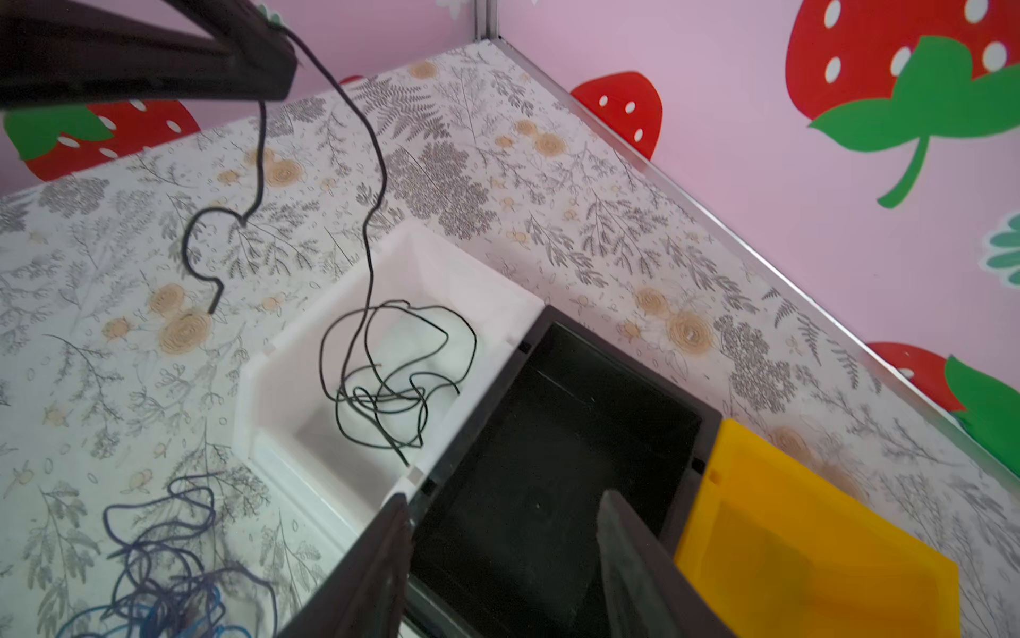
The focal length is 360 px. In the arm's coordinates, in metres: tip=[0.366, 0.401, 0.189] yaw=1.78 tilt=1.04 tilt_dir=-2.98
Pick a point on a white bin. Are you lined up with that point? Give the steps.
White bin: pixel (309, 466)
Where the gripper would land, going straight down: (482, 538)
Offset right in the image ≈ -0.109 m
Offset up in the image ≈ 0.035 m
Image right, in the arm's axes = (cos(yaw), sin(yaw)) = (cos(1.78), sin(1.78)) = (-0.208, 0.978)
Image up, in the arm's axes = (-sin(yaw), cos(yaw)) = (-0.978, -0.208)
Move = offset right * image right + offset up * image up = -0.109 * (-0.208, 0.978) + 0.035 * (-0.978, -0.208) = (-0.012, -0.114) m
New position = tip + move = (0.366, 0.401) + (-0.012, -0.114) = (0.354, 0.287) m
Distance to move = sqrt((-0.012)^2 + (-0.114)^2) = 0.115 m
Lined up (within 0.02 m)? 0.115 >= 0.02, so no
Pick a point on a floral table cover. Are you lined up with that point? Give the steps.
Floral table cover: pixel (118, 370)
Where the gripper would land, going straight down: (482, 538)
Offset right in the image ≈ -0.287 m
Offset up in the image ≈ 0.108 m
Image right, in the arm's axes = (cos(yaw), sin(yaw)) = (cos(1.78), sin(1.78)) = (-0.208, 0.978)
Image up, in the arm's axes = (-sin(yaw), cos(yaw)) = (-0.978, -0.208)
Move = offset right * image right + offset up * image up = -0.287 * (-0.208, 0.978) + 0.108 * (-0.978, -0.208) = (-0.046, -0.303) m
New position = tip + move = (0.366, 0.401) + (-0.046, -0.303) = (0.320, 0.098) m
Distance to move = sqrt((-0.046)^2 + (-0.303)^2) = 0.306 m
Lined up (within 0.02 m)? 0.306 >= 0.02, so no
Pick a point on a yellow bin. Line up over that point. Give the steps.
Yellow bin: pixel (791, 559)
Where the gripper would land, going straight down: (482, 538)
Offset right in the image ≈ 0.208 m
Offset up in the image ≈ -0.013 m
Image right, in the arm's axes = (cos(yaw), sin(yaw)) = (cos(1.78), sin(1.78)) = (-0.208, 0.978)
Image up, in the arm's axes = (-sin(yaw), cos(yaw)) = (-0.978, -0.208)
Move = offset right * image right + offset up * image up = 0.208 * (-0.208, 0.978) + (-0.013) * (-0.978, -0.208) = (-0.031, 0.206) m
New position = tip + move = (0.366, 0.401) + (-0.031, 0.206) = (0.335, 0.607) m
Distance to move = sqrt((-0.031)^2 + 0.206^2) = 0.208 m
Lined up before moving (within 0.02 m)? 0.208 >= 0.02, so no
